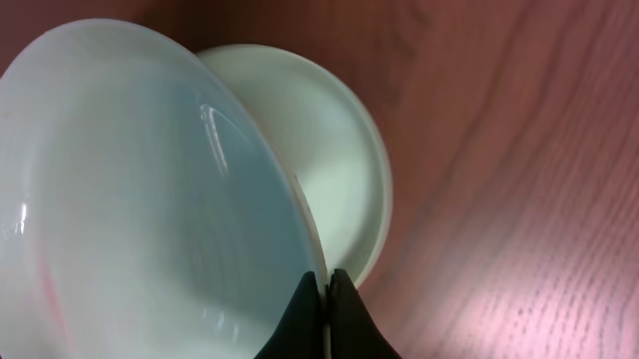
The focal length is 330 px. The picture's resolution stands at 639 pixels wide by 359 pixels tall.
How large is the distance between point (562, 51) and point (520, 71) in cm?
2.4

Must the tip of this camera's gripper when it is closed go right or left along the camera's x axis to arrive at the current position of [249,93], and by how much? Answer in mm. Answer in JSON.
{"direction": "left", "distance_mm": 46}

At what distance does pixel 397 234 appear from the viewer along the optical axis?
0.207m

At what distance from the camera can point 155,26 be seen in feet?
0.793

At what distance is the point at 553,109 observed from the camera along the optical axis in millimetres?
187

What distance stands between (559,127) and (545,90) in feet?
0.076

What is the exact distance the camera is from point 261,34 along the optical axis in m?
0.223

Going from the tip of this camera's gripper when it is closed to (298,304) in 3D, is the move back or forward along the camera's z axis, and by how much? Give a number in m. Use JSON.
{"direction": "back", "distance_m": 0.022}

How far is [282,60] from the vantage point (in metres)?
0.211

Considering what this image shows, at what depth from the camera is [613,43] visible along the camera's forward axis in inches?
7.11

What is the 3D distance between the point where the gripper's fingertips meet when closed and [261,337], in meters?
0.035

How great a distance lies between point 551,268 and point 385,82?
0.150 metres

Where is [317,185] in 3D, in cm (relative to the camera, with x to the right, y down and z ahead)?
(0.0, 0.5, 21.9)

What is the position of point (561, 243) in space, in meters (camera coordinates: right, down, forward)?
(0.144, 0.039, 0.188)

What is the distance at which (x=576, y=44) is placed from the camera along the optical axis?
0.604 feet

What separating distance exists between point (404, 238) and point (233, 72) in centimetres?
15.8

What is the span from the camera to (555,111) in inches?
7.36

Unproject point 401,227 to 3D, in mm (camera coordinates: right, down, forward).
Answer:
(54, 32, 207)

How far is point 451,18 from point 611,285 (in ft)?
0.596

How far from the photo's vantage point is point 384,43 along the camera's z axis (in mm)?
206

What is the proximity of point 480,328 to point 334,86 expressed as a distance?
0.580 feet

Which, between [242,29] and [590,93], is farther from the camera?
[242,29]

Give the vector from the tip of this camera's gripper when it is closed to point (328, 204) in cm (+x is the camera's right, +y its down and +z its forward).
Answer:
(0.9, -1.7, 12.3)
